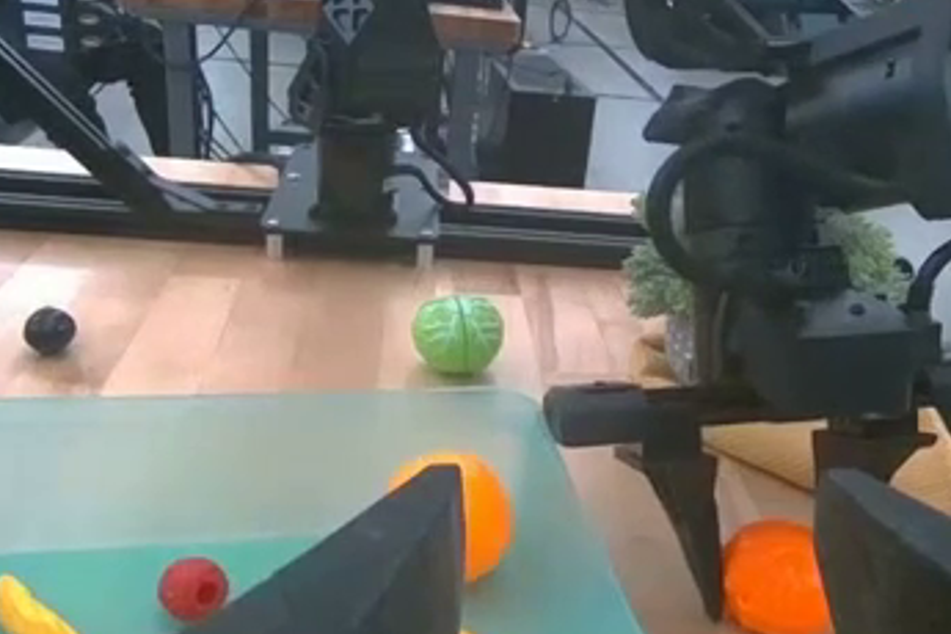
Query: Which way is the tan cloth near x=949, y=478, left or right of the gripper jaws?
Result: right
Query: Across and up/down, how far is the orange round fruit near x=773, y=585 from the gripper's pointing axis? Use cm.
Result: right: 8.2cm, down: 15.0cm
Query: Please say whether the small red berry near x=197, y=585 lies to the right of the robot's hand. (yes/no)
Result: no
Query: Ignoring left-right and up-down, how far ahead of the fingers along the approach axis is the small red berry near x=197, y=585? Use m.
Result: 0.186m
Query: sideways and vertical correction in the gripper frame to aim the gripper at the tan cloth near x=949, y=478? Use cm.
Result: right: 18.6cm, down: 14.3cm
